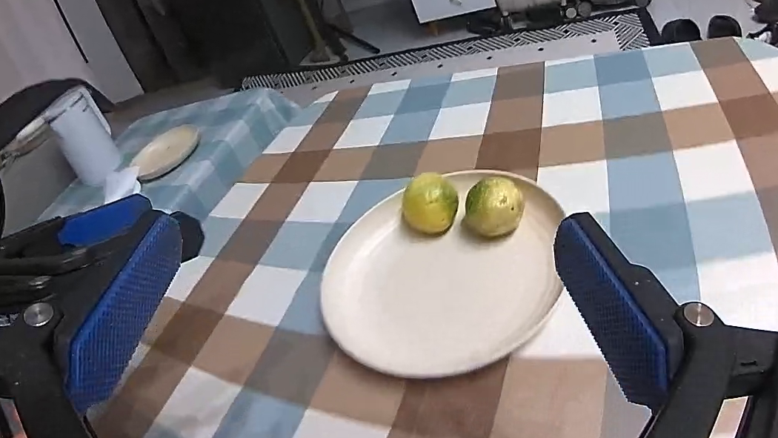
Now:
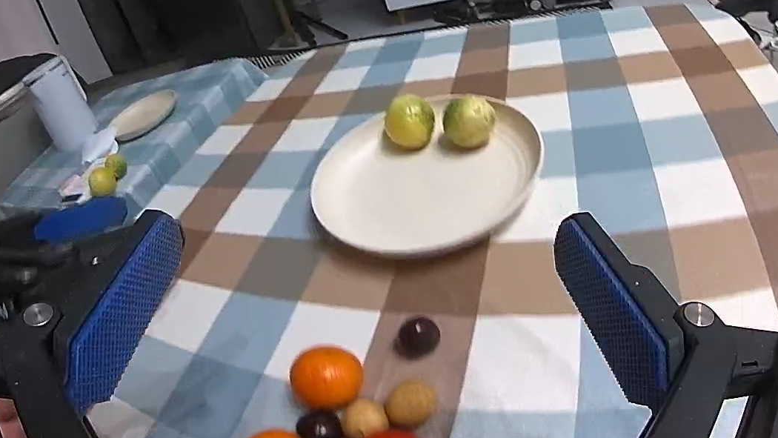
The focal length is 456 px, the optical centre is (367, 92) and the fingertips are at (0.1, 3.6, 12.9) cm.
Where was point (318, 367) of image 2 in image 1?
out of view
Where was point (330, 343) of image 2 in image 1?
out of view
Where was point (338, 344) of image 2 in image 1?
out of view
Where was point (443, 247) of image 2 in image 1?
[458, 370]
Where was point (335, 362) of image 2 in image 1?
out of view
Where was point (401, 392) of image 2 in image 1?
out of view
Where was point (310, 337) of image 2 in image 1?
out of view
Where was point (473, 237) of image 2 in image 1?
[492, 358]
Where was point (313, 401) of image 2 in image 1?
out of view
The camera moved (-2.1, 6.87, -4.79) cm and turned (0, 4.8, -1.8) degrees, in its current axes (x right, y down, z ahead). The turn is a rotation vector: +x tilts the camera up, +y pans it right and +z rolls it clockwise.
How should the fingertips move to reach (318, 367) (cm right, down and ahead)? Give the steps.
In image 1: out of view, so can't triangulate
Depth by eye ≈ 21.8 cm
Right of the camera ≈ -2.7 cm
Down from the camera ≈ 15.2 cm
Offset = (right, down, depth) − fingertips = (-2.7, 15.2, 21.8) − (0.1, 3.6, 12.9) = (-2.8, 11.6, 8.9) cm
Between the fingers? no
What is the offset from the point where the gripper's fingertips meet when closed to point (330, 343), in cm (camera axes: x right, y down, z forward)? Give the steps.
In image 1: out of view, so can't triangulate
Depth by eye ≈ 27.2 cm
Right of the camera ≈ -2.5 cm
Down from the camera ≈ 16.8 cm
Offset = (right, down, depth) − fingertips = (-2.5, 16.8, 27.2) − (0.1, 3.6, 12.9) = (-2.6, 13.2, 14.3) cm
Between the fingers? no
